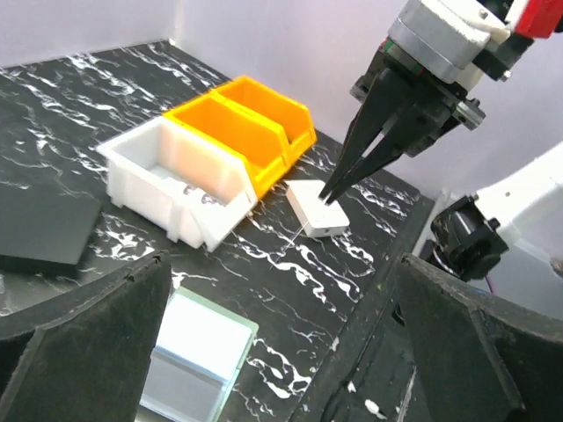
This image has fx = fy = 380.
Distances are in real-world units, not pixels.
Can you estimate how far pixel (311,162) is from pixel (559,374)? Round it. -> 68 centimeters
Is distance camera to pixel (78,209) smaller than 20 centimeters? True or false? -> False
How much more distant from the viewpoint is pixel (402,242) than pixel (33,343)? Round it. -> 56 centimeters
